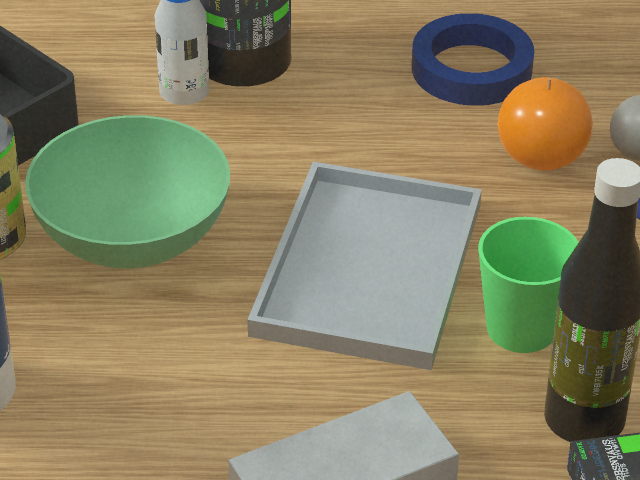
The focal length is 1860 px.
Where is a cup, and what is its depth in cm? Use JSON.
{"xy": [527, 260], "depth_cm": 143.5}
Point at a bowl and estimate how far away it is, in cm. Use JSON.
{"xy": [128, 189], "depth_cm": 155.2}
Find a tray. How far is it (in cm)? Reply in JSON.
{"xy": [367, 265], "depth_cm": 149.1}
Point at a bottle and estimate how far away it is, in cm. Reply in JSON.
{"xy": [598, 314], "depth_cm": 126.5}
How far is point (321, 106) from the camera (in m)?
1.655
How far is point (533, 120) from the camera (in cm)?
154.0
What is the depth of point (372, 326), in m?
1.438
